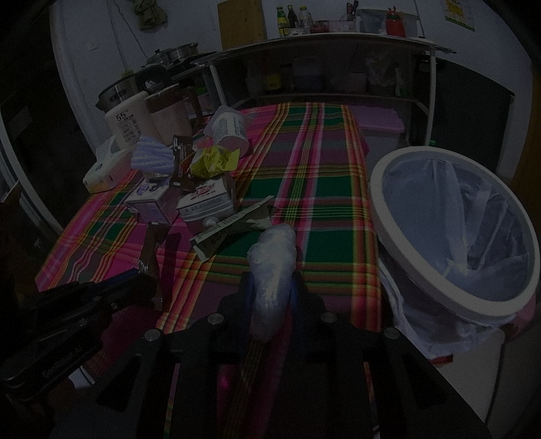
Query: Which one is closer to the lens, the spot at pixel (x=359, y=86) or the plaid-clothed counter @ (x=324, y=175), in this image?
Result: plaid-clothed counter @ (x=324, y=175)
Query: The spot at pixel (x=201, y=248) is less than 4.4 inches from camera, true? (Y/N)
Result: N
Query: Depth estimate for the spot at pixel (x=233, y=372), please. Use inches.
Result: 4.2
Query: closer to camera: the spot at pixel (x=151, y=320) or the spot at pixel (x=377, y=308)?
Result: spot at pixel (x=377, y=308)
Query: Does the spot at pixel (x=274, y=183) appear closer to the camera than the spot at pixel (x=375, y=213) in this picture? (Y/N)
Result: N
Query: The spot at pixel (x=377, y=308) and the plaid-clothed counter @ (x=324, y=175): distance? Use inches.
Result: 5.9
